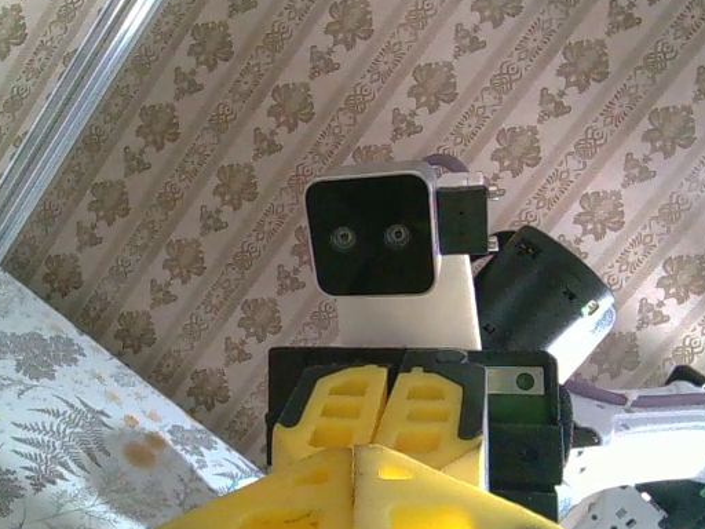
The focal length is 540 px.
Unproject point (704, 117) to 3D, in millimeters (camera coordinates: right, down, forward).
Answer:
(455, -189, 699)

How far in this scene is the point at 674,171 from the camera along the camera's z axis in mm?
709

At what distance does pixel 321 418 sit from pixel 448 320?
2.60 inches

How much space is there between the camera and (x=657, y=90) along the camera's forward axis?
27.60 inches

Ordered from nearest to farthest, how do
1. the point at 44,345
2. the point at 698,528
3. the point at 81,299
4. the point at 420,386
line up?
the point at 420,386 < the point at 698,528 < the point at 44,345 < the point at 81,299

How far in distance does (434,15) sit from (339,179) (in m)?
0.631

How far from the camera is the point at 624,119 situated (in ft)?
2.324

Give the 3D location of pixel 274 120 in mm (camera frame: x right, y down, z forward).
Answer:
(-109, -201, 752)

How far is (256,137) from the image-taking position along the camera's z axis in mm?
757

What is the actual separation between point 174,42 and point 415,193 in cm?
70.6

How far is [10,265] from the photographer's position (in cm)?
81.8

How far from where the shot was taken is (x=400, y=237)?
0.176 metres

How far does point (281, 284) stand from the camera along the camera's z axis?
0.773 meters

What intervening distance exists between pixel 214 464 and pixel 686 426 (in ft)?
1.789

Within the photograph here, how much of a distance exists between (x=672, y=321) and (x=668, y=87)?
30.9 cm

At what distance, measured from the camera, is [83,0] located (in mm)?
687

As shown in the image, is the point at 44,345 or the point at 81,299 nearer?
the point at 44,345

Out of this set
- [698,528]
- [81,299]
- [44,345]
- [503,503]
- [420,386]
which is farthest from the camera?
[81,299]

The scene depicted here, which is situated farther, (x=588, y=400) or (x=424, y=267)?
(x=588, y=400)

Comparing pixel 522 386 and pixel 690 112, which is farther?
pixel 690 112

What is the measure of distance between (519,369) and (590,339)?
0.356 feet

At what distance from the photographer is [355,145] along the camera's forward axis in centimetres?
74.4

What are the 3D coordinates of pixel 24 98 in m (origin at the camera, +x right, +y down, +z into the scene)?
(-0.438, -0.221, 0.706)
